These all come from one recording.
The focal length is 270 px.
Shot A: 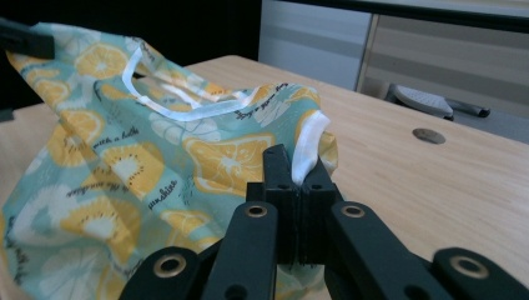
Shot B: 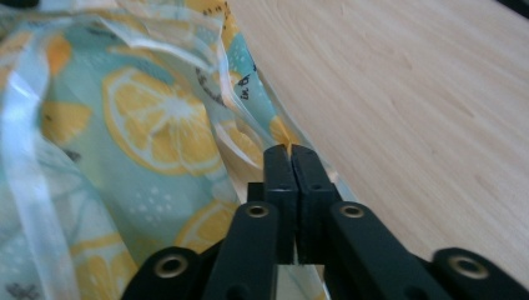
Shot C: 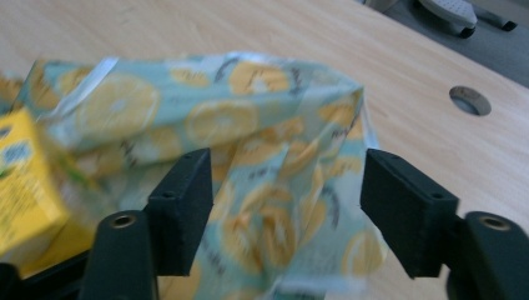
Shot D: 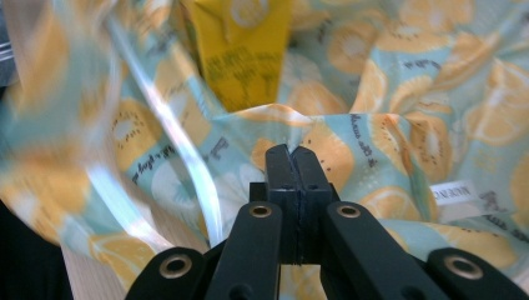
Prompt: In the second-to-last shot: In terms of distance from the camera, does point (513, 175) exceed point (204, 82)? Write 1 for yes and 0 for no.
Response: 1

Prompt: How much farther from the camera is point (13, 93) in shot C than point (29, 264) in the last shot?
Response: 5.0 cm

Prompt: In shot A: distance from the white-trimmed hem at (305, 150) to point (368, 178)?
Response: 27.8 cm

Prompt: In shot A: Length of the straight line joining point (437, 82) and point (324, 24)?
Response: 63.9 cm

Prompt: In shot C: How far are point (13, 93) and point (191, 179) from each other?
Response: 28.6 cm

